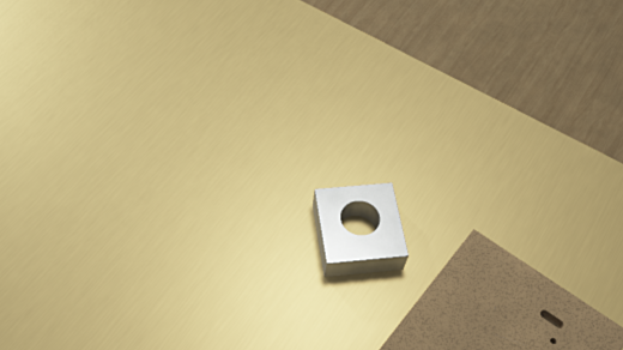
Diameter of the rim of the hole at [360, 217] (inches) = 1.3
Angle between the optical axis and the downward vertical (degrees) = 33
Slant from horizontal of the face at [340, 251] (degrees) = 0
